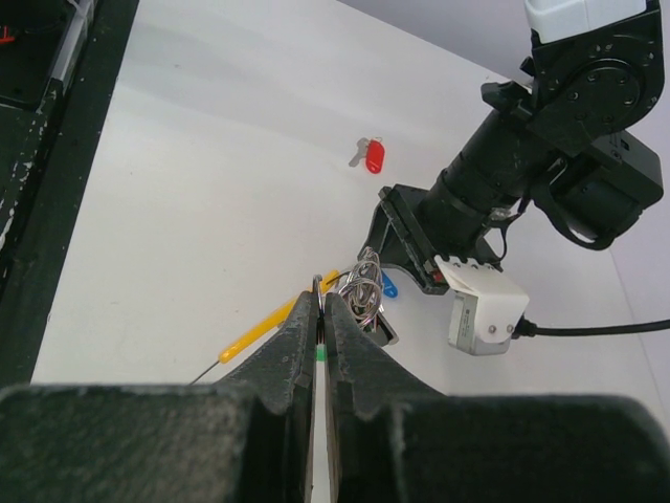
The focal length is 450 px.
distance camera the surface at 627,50 Its depth is about 227 mm.
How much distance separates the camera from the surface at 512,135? 293 mm, roughly.
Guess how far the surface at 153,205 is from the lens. Depth: 384 mm.
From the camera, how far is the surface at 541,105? Approximately 260 mm.
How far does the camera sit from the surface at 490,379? 472 mm, roughly.
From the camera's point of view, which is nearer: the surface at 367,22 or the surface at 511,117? That's the surface at 511,117.
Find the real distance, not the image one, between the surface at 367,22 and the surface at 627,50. I get 499 mm.
